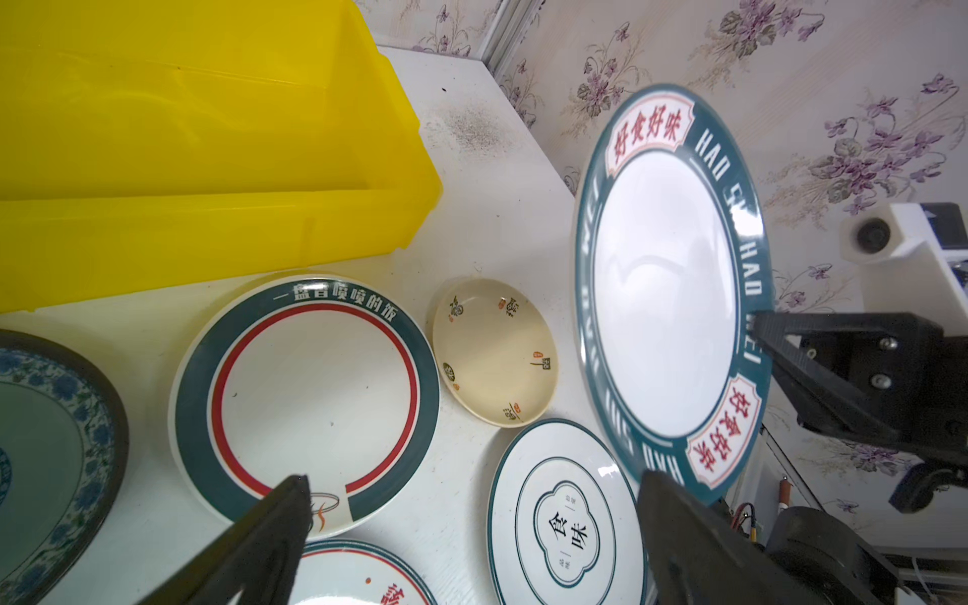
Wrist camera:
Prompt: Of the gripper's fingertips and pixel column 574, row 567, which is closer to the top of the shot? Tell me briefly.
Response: The gripper's fingertips are closer to the top edge than pixel column 574, row 567.

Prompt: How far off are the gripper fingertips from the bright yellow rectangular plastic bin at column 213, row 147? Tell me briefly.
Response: 14.2 inches, roughly.

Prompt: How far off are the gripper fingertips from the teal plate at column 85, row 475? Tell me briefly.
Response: 9.3 inches, roughly.

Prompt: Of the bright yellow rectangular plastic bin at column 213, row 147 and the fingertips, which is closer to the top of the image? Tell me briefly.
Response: The bright yellow rectangular plastic bin at column 213, row 147 is nearer the top of the image than the fingertips.

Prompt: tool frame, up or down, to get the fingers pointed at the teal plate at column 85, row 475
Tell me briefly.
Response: It's down in the gripper's frame.

